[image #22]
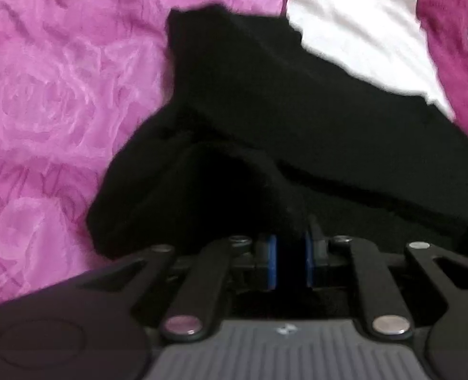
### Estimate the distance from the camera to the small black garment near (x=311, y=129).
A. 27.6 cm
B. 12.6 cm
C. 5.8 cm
A

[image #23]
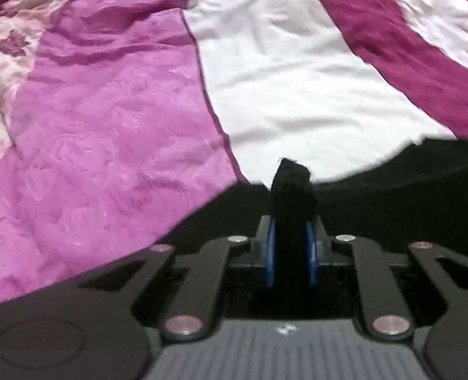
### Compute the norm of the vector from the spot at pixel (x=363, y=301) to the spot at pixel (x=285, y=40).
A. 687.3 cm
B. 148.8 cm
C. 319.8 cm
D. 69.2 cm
D

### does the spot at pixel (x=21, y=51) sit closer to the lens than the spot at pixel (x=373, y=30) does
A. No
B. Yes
A

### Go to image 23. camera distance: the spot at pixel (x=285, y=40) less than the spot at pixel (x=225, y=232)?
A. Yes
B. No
B

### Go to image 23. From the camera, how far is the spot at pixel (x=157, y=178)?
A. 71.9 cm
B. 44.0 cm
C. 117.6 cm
B

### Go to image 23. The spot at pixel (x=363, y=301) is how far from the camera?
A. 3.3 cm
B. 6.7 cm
B

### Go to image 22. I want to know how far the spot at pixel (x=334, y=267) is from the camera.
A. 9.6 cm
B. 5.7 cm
A

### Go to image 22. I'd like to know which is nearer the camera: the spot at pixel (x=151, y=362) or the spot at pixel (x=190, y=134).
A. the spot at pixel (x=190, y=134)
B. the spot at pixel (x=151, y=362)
B

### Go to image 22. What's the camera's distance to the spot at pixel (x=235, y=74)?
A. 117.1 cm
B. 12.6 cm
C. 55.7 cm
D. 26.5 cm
D

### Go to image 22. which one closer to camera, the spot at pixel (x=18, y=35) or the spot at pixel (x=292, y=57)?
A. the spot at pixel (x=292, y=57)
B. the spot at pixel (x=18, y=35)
B

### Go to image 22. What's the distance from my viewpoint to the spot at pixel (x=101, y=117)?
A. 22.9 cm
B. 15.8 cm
A

